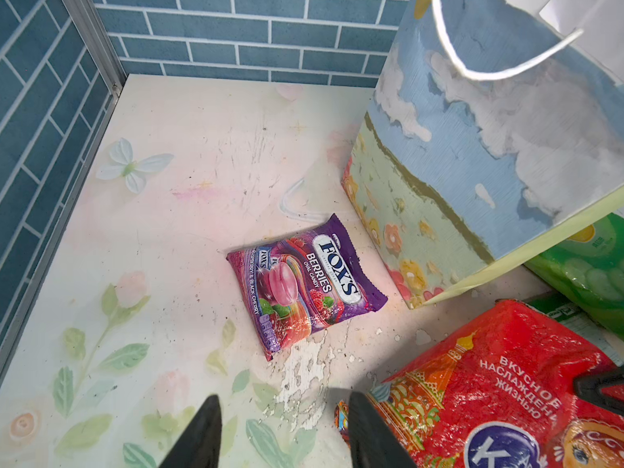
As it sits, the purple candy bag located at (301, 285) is 3.3 centimetres tall.
